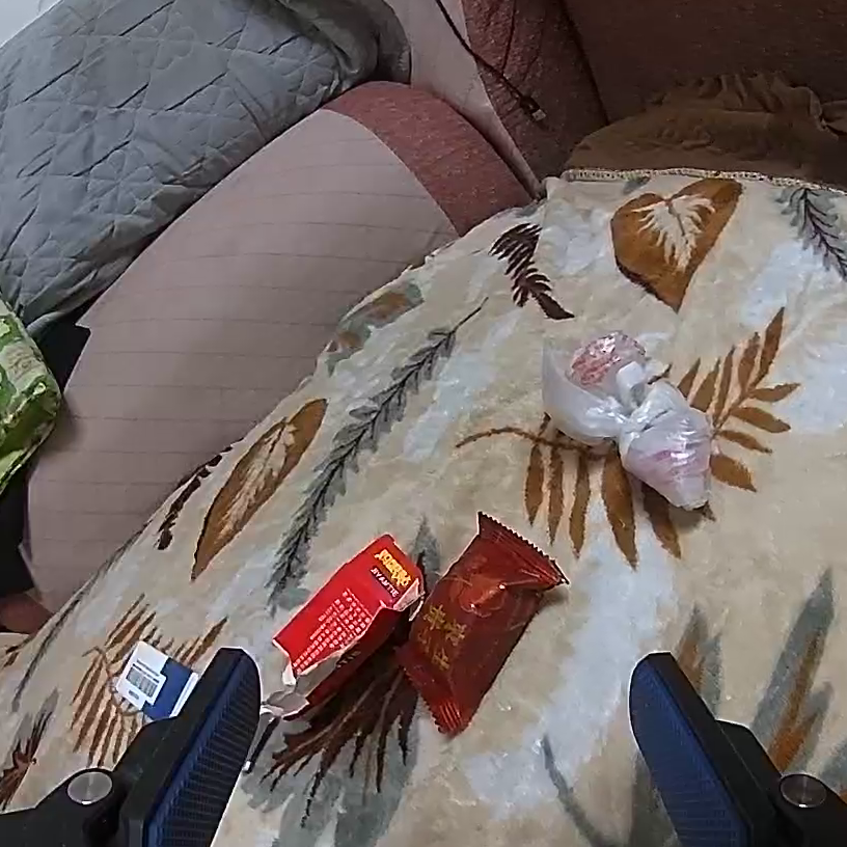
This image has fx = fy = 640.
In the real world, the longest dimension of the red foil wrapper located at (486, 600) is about 7 centimeters.
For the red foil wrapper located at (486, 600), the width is 4 centimeters.
